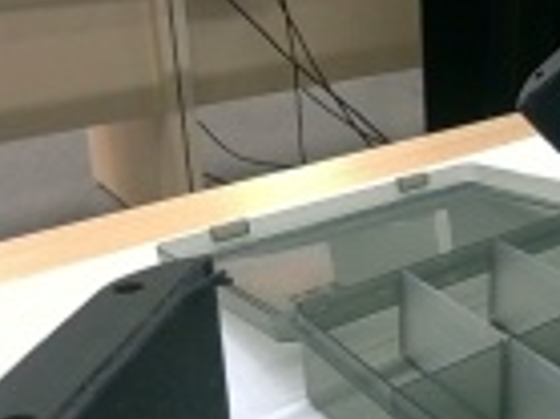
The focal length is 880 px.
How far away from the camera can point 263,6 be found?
125.5 cm

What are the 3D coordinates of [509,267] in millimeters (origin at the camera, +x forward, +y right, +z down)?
(355, 95, 24)

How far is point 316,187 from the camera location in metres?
0.576

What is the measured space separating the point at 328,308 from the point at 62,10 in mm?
907

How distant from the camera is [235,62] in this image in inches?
49.87

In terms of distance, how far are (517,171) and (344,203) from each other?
0.484 feet

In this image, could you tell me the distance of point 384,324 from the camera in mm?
348

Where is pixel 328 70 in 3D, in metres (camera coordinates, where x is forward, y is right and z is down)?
(1.331, 0.076, -0.207)

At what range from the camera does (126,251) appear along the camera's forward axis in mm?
481

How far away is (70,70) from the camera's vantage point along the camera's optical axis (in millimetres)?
1182

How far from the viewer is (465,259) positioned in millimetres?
356

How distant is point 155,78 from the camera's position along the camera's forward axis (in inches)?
48.25

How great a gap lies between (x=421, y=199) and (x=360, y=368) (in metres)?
0.219

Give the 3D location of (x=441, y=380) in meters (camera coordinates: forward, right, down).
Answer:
(0.285, 0.053, 0.057)

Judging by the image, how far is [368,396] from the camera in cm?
28.2

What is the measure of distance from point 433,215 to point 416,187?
0.135 feet
